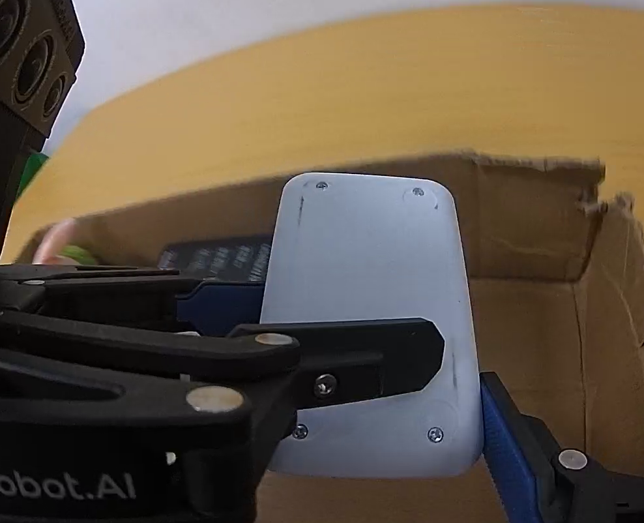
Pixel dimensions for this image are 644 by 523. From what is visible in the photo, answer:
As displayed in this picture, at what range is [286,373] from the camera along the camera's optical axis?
0.07m

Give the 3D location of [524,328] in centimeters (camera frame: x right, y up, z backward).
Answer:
(10.1, -3.4, -18.1)

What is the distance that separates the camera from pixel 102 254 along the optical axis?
0.26 m

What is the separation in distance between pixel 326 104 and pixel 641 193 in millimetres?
309

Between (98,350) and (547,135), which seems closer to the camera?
(98,350)

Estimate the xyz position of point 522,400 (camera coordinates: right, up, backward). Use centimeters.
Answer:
(9.2, -6.5, -16.2)

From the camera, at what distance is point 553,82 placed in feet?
1.03

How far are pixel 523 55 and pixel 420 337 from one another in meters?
0.41

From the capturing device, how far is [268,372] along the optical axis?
68 millimetres

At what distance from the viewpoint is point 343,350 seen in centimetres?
8.6

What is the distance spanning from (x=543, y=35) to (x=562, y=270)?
0.37 meters

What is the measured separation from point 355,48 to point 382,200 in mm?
429

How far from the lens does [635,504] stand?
0.170 feet

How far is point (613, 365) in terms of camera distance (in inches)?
4.77

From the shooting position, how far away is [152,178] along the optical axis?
1.418 ft

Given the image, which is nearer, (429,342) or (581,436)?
(429,342)

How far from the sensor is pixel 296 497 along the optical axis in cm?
17.0

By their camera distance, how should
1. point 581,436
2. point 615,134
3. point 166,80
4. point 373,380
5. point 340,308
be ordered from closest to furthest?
1. point 373,380
2. point 340,308
3. point 581,436
4. point 615,134
5. point 166,80

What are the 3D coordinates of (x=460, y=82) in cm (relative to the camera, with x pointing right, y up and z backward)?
(13.3, 17.9, -35.3)

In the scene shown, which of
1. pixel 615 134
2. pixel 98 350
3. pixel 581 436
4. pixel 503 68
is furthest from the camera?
pixel 503 68

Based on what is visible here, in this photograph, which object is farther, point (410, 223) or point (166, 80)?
point (166, 80)

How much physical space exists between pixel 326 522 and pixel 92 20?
2.974 feet

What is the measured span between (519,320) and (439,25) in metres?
0.45
